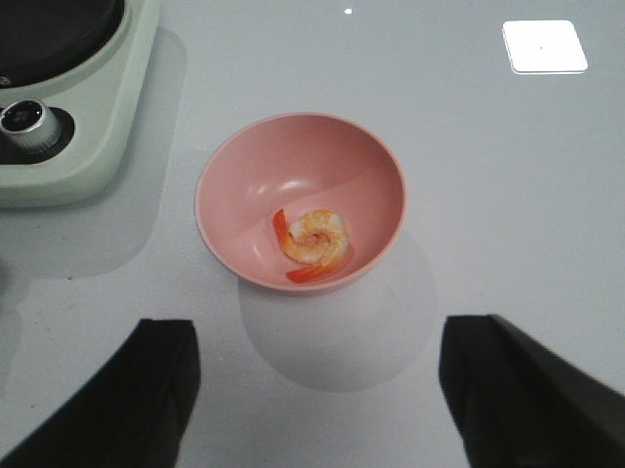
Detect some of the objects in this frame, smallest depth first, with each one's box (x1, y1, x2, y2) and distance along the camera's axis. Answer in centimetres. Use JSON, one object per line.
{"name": "light green electric stove", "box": [0, 0, 159, 208], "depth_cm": 33.6}
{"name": "orange shrimp", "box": [273, 209, 349, 283], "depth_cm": 33.8}
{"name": "pink bowl", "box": [195, 113, 406, 293], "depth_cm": 35.9}
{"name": "white square", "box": [503, 20, 588, 74], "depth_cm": 45.1}

